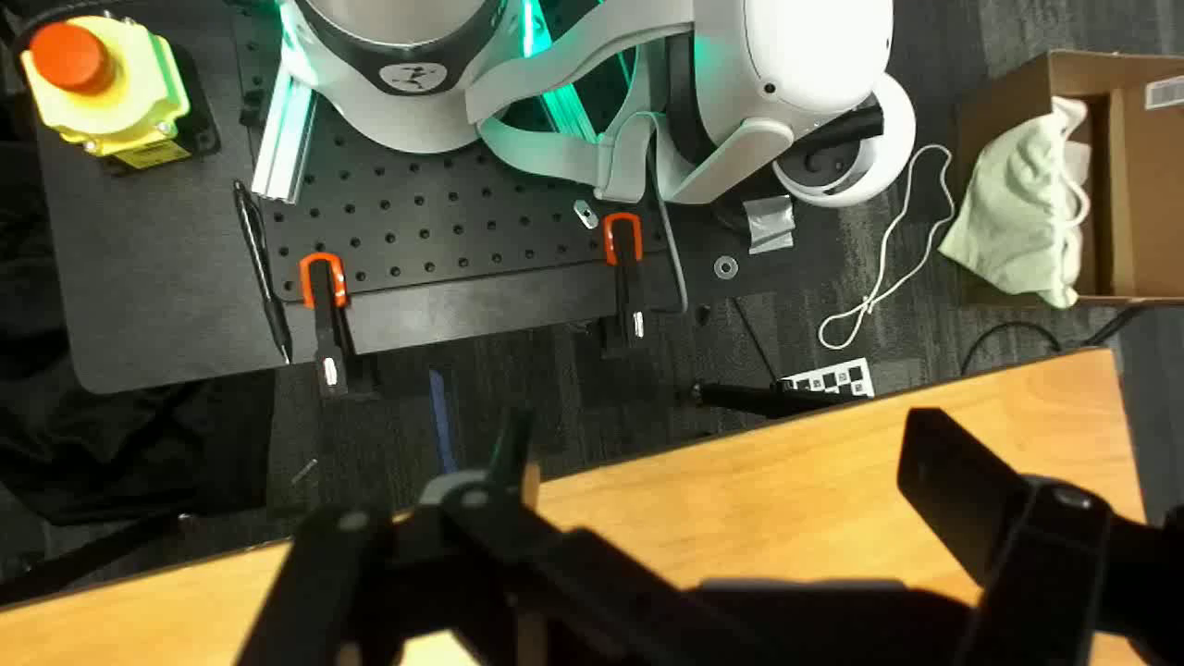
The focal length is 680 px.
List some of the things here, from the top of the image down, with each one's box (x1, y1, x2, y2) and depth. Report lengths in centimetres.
1. white VR headset: [281, 0, 916, 207]; 34.0 cm
2. black perforated board: [236, 9, 666, 301]; 51.2 cm
3. cardboard box: [956, 50, 1184, 305]; 140.1 cm
4. black pen: [233, 179, 292, 364]; 49.7 cm
5. orange black clamp: [602, 213, 646, 352]; 52.7 cm
6. orange black clamp: [300, 253, 352, 398]; 49.2 cm
7. black white checkered board: [787, 358, 875, 398]; 150.4 cm

